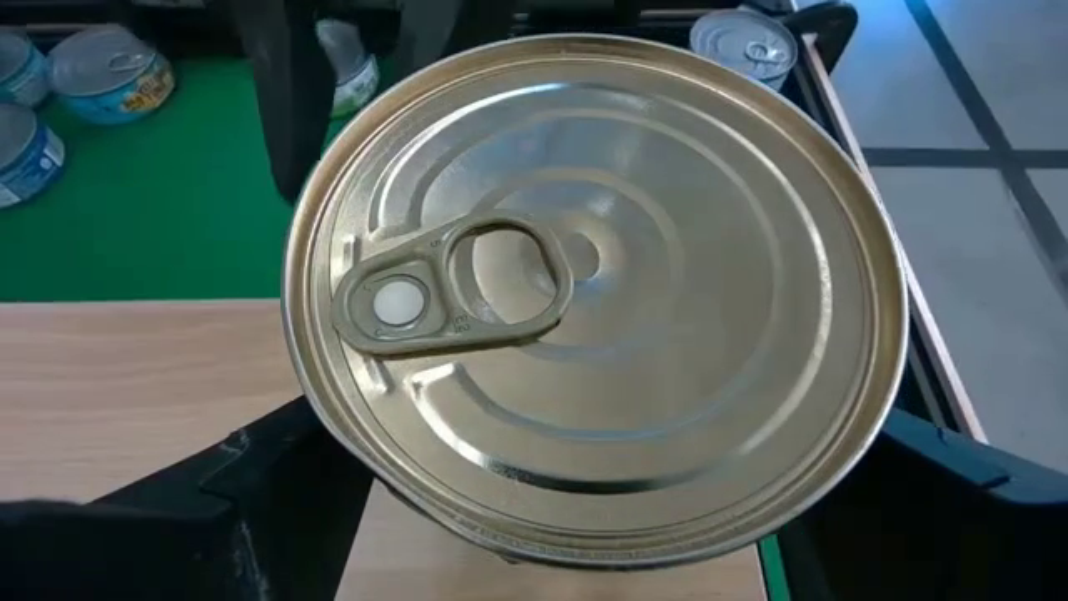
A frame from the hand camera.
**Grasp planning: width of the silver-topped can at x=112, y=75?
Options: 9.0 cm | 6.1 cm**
9.0 cm

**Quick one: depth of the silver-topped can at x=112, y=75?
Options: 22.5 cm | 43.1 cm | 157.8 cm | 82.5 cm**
43.1 cm

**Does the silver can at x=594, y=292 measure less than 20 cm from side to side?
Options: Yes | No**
Yes

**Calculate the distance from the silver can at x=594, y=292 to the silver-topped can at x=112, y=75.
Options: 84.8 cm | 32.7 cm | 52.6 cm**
52.6 cm

